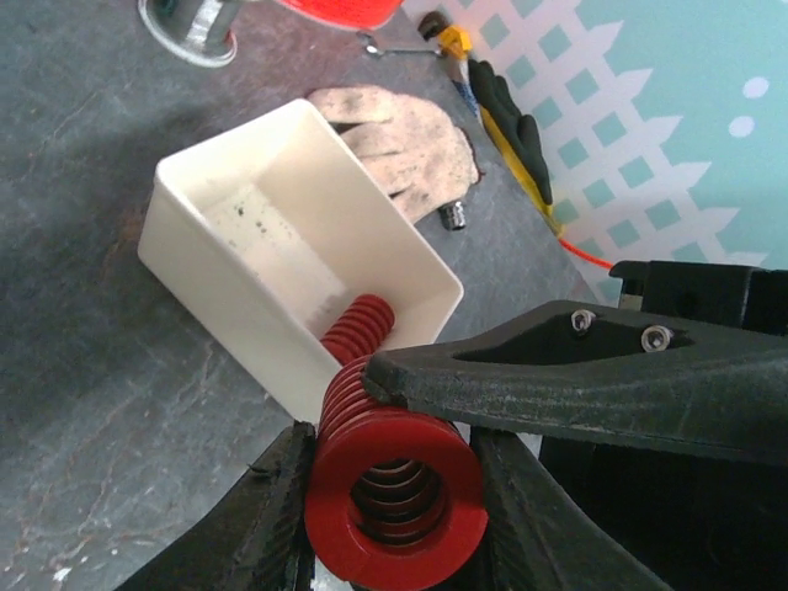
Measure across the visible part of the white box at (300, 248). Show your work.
Real span ≈ 12.2 cm
Opposite edges: (206, 327), (376, 185)
Apparent span = √((376 − 206)² + (327 − 185)²) = 222 px
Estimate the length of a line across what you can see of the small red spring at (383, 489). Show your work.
Real span ≈ 3.0 cm
Opposite edges: (324, 562), (440, 421)
Apparent span = √((440 − 324)² + (562 − 421)²) = 183 px
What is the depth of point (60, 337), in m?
0.210
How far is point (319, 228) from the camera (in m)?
0.306
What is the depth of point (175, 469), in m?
0.217
